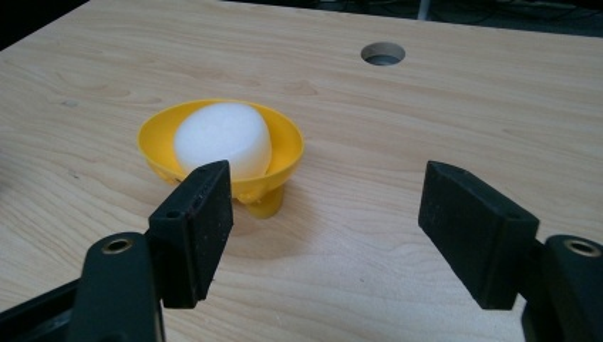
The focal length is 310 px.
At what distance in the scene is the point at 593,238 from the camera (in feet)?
0.658

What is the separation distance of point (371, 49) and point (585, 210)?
26.5 cm

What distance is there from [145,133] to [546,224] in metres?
0.293

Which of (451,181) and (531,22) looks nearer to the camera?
(451,181)

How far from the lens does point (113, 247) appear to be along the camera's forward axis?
0.221ft

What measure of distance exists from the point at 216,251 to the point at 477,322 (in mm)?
167

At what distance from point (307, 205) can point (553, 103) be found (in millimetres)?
247

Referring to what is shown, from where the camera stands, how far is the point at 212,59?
0.390 metres

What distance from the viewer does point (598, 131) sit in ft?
0.837

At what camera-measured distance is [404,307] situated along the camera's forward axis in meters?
0.186

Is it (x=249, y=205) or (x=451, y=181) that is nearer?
(x=451, y=181)

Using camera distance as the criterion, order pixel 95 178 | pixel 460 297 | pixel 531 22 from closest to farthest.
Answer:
1. pixel 460 297
2. pixel 95 178
3. pixel 531 22

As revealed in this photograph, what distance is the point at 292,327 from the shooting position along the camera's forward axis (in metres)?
0.185

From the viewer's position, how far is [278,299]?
19.6 centimetres

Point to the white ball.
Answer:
(223,140)

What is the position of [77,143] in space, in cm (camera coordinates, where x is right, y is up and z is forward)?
(-22.9, 3.0, 31.5)

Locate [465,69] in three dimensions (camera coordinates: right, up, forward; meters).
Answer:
(0.175, 0.109, 0.325)

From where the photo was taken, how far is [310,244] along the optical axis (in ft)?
0.713
